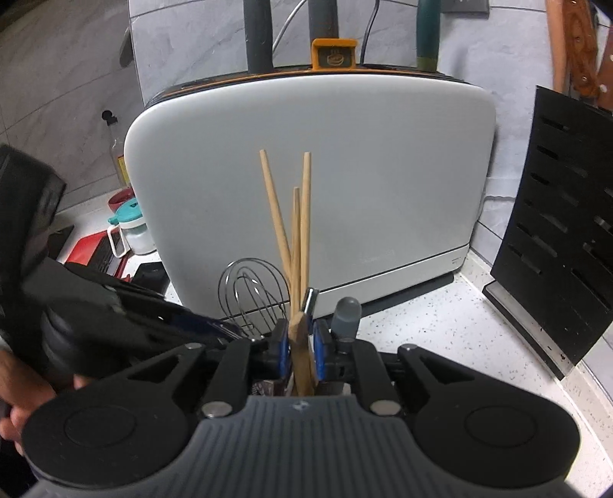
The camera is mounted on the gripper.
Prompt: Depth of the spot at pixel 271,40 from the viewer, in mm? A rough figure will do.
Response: About 184 millimetres.

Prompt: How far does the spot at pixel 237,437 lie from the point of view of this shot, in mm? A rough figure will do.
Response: About 44 millimetres.

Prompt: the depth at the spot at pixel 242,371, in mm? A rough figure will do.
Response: About 69 millimetres.

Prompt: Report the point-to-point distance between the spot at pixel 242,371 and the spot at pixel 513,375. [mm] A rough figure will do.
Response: About 307 millimetres.

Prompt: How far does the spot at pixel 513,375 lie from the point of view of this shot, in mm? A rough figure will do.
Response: About 229 millimetres.

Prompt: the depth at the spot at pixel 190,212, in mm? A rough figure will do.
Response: About 195 millimetres.

